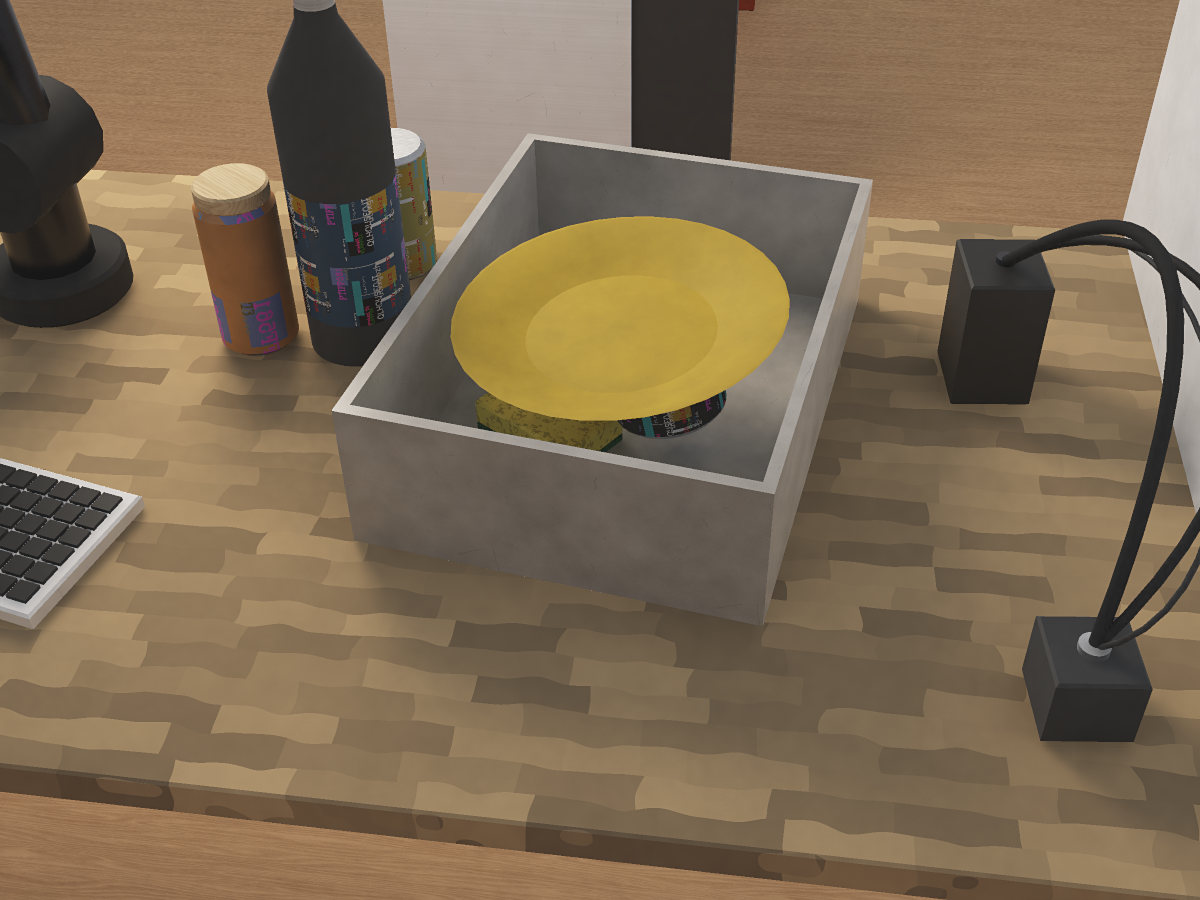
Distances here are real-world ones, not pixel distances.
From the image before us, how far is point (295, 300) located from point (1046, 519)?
2.169ft

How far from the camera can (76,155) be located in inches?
46.82

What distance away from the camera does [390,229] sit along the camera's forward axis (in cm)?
112.9

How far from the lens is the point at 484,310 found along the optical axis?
107.9 cm

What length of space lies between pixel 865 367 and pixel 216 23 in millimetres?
2944

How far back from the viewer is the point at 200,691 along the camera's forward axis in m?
0.925

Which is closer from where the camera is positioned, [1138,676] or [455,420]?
[1138,676]

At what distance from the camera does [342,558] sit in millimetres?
1017

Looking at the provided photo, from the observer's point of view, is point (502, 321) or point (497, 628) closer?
point (497, 628)

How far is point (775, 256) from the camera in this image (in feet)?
4.060

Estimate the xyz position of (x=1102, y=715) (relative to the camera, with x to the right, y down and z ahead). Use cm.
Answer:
(30.5, 16.1, 86.6)

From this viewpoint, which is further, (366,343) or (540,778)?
(366,343)

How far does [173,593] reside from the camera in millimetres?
993

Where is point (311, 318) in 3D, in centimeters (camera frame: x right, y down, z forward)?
(-23.8, -10.8, 117.9)

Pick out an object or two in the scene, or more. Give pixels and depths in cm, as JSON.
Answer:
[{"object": "plate", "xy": [620, 318], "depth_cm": 107.4}]

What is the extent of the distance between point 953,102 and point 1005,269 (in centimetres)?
234.5

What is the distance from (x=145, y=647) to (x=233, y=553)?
98 mm

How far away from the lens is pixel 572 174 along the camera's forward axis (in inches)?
49.04
